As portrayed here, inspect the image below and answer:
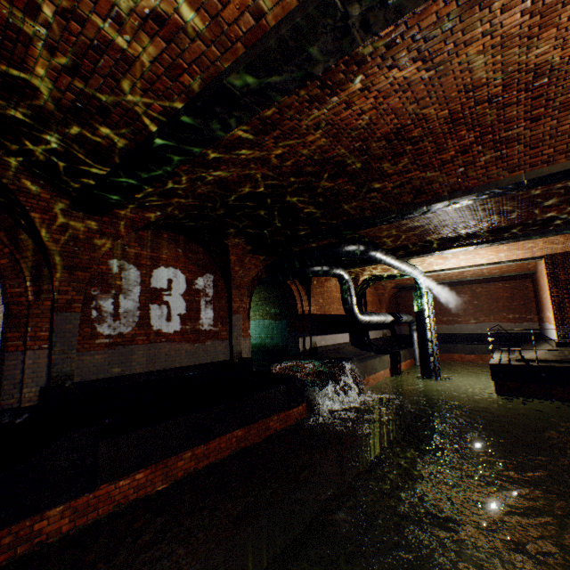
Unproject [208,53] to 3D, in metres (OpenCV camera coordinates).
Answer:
(-0.76, -2.29, 2.83)

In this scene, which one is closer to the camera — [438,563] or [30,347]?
[30,347]

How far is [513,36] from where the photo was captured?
3.02 metres

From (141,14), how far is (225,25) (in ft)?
2.51

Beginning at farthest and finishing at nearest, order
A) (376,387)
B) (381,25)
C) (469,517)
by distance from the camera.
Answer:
1. (376,387)
2. (469,517)
3. (381,25)

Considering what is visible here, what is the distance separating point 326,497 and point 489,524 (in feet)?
17.9

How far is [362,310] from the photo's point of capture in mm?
19406

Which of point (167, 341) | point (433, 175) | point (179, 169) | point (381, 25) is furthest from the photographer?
point (167, 341)

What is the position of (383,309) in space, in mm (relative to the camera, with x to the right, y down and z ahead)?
(7521, 1872, 21781)

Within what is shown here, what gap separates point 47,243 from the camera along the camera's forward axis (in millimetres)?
5922

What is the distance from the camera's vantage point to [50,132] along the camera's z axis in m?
4.04

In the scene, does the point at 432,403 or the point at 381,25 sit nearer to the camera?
the point at 381,25

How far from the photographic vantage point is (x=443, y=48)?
9.97 feet

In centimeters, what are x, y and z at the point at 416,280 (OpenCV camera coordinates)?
(710, -26, 1541)

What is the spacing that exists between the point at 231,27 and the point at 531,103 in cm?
422

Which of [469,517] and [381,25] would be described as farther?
[469,517]

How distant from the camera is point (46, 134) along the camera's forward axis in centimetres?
408

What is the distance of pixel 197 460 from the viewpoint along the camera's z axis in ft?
20.1

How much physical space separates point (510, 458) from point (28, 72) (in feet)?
54.0

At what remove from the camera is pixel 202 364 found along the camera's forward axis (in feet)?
29.5

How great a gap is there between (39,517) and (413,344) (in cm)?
1983

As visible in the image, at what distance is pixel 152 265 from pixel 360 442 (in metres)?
10.8

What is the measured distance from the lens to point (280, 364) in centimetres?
1361
